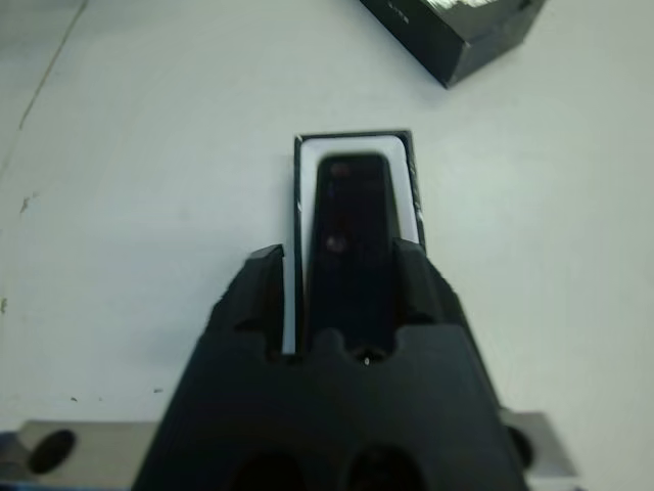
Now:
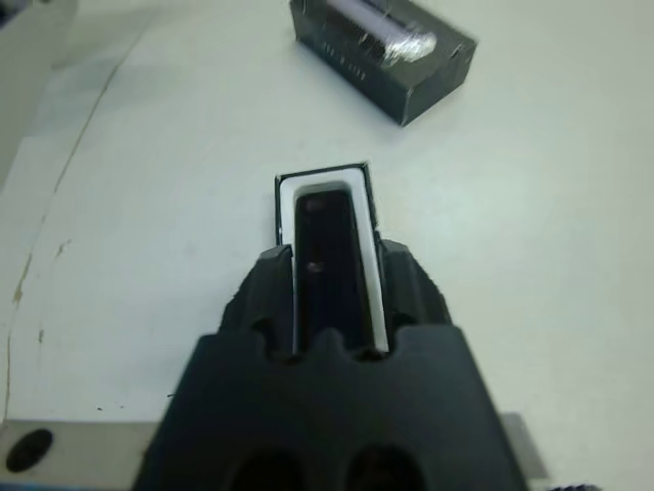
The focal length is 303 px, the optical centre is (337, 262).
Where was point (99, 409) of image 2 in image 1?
[74, 399]
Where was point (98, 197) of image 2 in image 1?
[71, 142]
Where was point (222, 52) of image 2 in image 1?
out of view
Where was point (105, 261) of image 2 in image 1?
[80, 222]
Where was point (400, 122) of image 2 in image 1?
[445, 82]
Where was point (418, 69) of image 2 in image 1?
[480, 17]
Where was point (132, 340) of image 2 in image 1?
[114, 320]
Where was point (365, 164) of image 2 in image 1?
[406, 133]
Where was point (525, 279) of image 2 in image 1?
[574, 282]
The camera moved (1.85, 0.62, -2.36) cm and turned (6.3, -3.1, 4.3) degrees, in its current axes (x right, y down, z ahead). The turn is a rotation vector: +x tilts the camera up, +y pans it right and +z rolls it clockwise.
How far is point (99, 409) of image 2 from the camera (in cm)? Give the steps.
In image 1: (74, 399)
Lens distortion: small
Without the rotation = (74, 399) rotated by (-6.3, 3.1, -4.3) degrees = (99, 454)
Parallax in y = 454 − 409 = 45 px
Pixels from centre = 454 − 262 = 192 px
Depth = (focal length × move down − pixels from centre × move ahead) ÷ parallax = (303 × 0.62 − 192 × (-2.36)) ÷ 45 = (187.86 − (-453.12)) ÷ 45 = 640.98 ÷ 45 = 14.2 cm
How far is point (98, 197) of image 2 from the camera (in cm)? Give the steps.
In image 1: (71, 142)
Lens distortion: small
Without the rotation = (71, 142) rotated by (-6.3, 3.1, -4.3) degrees = (100, 201)
Parallax in y = 201 − 197 = 4 px, too small to triangulate
Depth ≈ 18.5 cm
